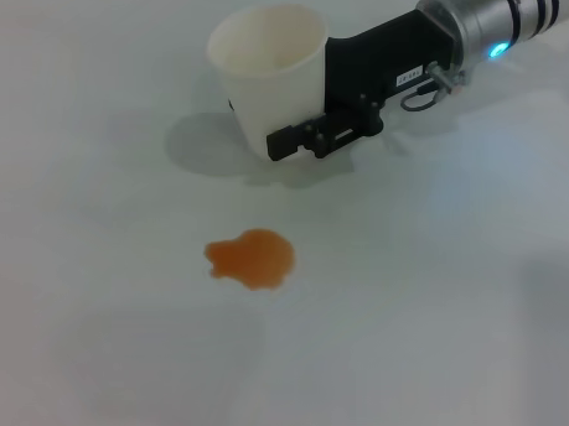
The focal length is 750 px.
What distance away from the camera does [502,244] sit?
0.493 meters

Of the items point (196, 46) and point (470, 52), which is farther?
point (196, 46)

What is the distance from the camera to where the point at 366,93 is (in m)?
0.474

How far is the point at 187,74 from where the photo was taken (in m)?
0.584

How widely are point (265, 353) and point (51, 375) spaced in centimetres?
10.8

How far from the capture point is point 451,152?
56.0 cm

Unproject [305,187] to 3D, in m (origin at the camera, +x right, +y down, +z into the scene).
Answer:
(0.014, -0.017, 0.505)

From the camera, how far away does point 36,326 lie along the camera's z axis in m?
0.390

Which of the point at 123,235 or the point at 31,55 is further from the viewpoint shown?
the point at 31,55

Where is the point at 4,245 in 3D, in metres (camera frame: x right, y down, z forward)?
(-0.159, 0.019, 0.426)

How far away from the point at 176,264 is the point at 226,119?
0.494 ft

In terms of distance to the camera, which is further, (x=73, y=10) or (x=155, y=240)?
(x=73, y=10)

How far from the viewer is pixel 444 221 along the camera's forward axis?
1.644ft

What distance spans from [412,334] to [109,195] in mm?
202

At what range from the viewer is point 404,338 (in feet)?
1.385

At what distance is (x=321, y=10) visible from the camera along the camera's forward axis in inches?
27.42

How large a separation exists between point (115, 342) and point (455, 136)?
311 mm
